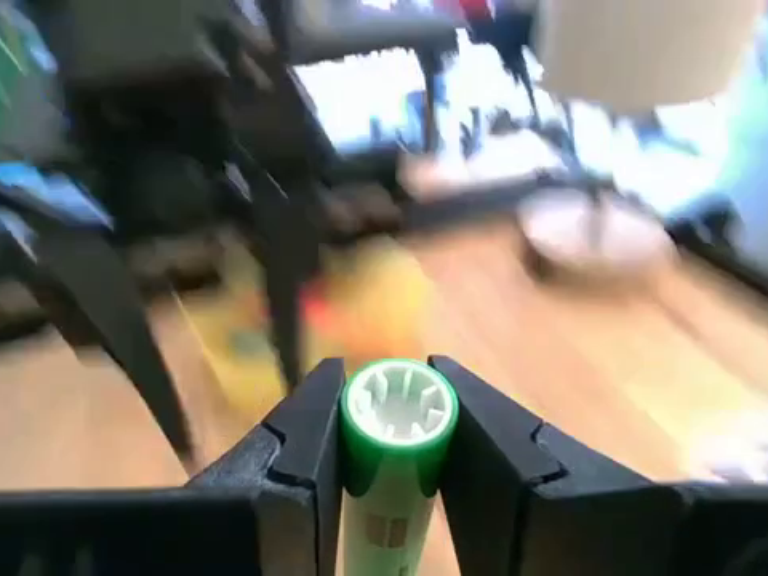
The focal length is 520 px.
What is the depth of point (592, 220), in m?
0.54
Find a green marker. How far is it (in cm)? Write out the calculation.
Position in the image: (400, 405)
Edge pixels: (346, 468), (439, 468)
Size in pixels = 439 - 346 = 93 px
Real size: about 1.5 cm
Distance from the camera = focal length * real size / size in pixels = 520 * 1.5 / 93 = 8.4 cm
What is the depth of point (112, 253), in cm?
16.9
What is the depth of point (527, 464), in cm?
6.2
